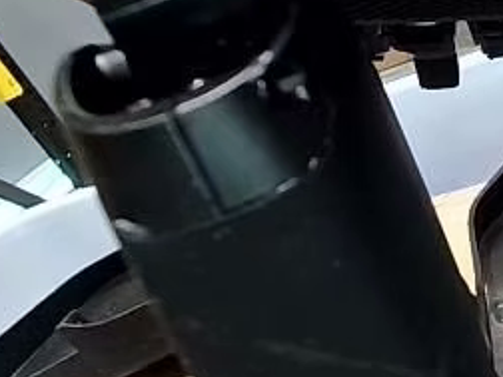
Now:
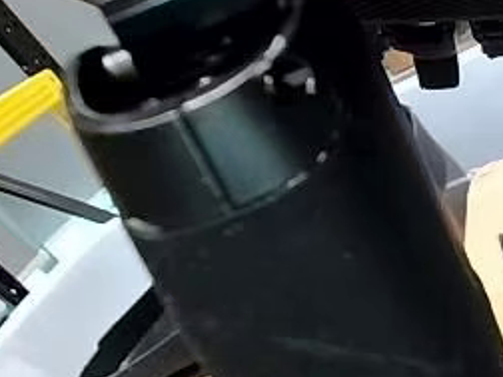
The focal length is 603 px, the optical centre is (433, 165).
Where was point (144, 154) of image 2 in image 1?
on the gripper
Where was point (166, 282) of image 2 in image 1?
on the gripper
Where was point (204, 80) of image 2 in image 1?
on the gripper
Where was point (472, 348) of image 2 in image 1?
on the gripper
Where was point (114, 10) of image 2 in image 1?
on the gripper
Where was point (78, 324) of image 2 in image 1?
out of view
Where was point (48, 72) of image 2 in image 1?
out of view
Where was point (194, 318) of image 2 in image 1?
on the gripper
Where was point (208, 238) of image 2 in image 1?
on the gripper
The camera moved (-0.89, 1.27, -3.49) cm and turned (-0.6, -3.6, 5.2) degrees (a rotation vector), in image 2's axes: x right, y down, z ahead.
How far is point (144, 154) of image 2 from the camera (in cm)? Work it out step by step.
Same point in image 1: it moves with the camera, so can't triangulate
Depth ~ 5.4 cm
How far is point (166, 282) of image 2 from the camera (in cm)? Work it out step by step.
Same point in image 1: it moves with the camera, so can't triangulate
Depth ~ 6.1 cm
